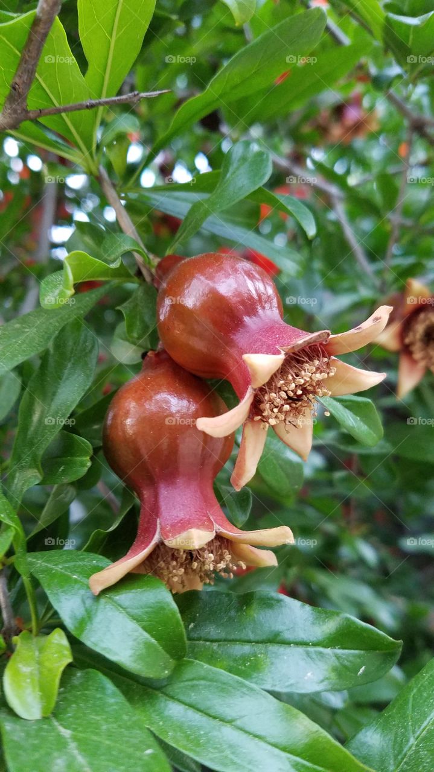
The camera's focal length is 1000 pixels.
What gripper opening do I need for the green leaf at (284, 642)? I'd put it at 2 centimetres.
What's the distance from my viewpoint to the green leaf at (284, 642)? I'd say 21 centimetres.
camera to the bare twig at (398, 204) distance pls I'd say 35 centimetres.
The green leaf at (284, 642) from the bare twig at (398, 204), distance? About 19 centimetres apart.
